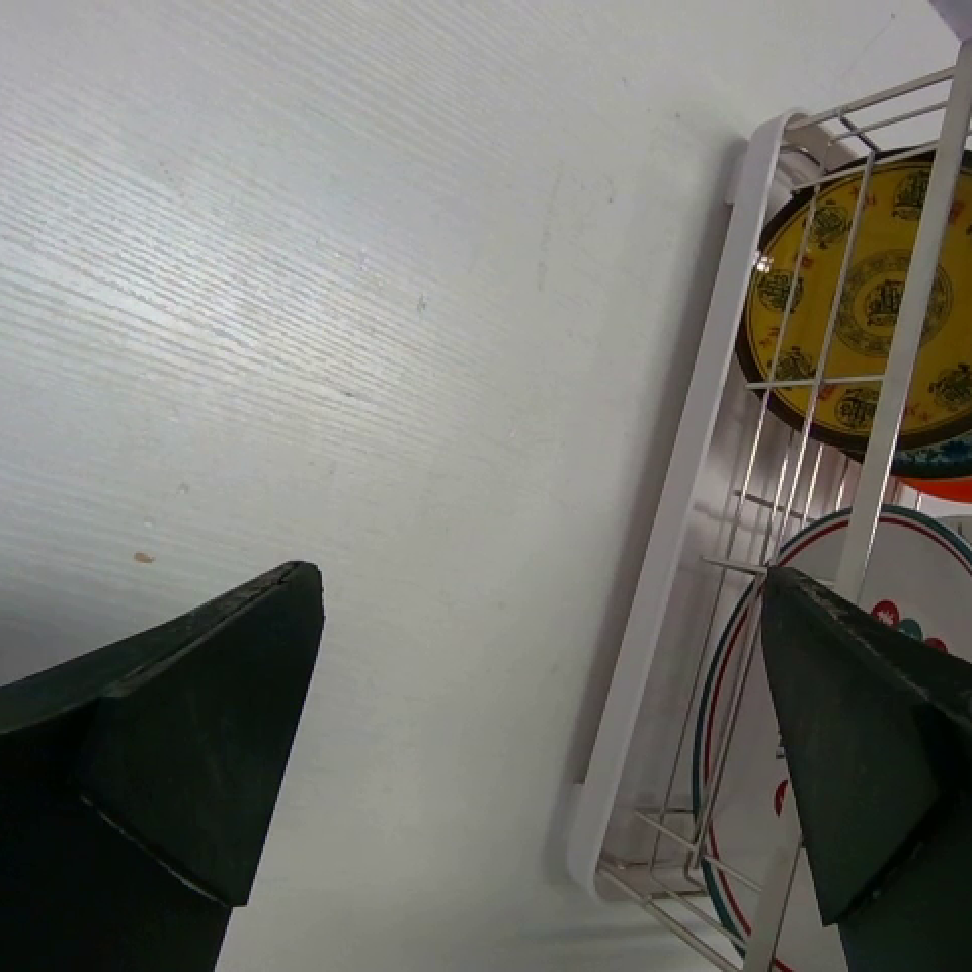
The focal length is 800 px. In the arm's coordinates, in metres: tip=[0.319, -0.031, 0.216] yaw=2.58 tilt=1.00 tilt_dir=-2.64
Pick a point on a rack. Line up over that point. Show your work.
Rack: at (636, 861)
Where the gripper would land: (247, 510)
Offset right in the image ≈ 0.188 m
Offset up in the image ≈ -0.194 m
Image right, in the arm's axes = (cos(yaw), sin(yaw)) = (cos(2.58), sin(2.58)) = (-0.846, 0.533)
Image up, in the arm's axes = (-sin(yaw), cos(yaw)) = (-0.533, -0.846)
Move = offset right × image right + offset up × image up = 0.188 × (-0.846, 0.533) + (-0.194) × (-0.533, -0.846) = (-0.056, 0.264) m
New position = tip + move = (0.319, -0.031) + (-0.056, 0.264) = (0.263, 0.233) m
Distance to move = √((-0.056)² + 0.264²) = 0.270 m
Lined up to begin with (within 0.02 m)? 0.270 ≥ 0.02, so no
